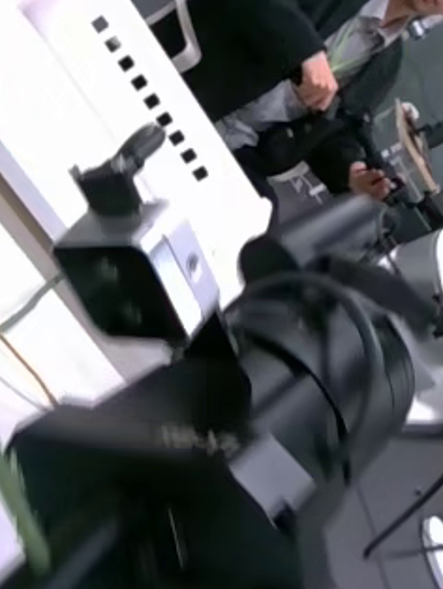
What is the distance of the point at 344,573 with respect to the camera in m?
2.701

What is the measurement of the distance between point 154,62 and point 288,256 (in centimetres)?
55.6

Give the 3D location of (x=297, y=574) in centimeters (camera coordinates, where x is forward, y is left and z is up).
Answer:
(21.7, -2.2, -8.0)

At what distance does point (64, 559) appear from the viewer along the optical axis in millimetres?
216

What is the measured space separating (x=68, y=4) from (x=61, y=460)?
0.662 m

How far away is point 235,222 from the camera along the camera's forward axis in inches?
33.37

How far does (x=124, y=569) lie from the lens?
9.05 inches

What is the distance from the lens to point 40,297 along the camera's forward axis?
0.618 meters

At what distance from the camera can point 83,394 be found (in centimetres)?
61.0

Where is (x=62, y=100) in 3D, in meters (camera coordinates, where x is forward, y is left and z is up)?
(0.777, 0.169, 0.208)

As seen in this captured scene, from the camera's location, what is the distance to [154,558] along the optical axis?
235 millimetres

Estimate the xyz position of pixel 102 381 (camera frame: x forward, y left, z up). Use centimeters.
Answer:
(64.3, 10.2, -7.4)

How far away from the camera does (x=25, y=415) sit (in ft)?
1.780

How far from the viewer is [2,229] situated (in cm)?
61.4
